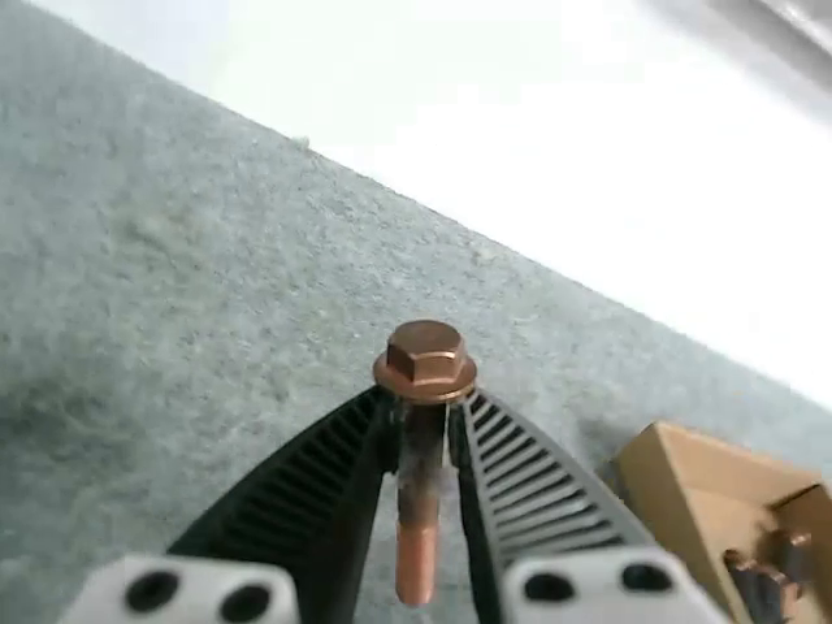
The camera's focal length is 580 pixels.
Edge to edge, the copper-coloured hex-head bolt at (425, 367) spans 2 centimetres.
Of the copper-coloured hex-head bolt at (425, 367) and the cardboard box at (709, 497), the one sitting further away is the cardboard box.
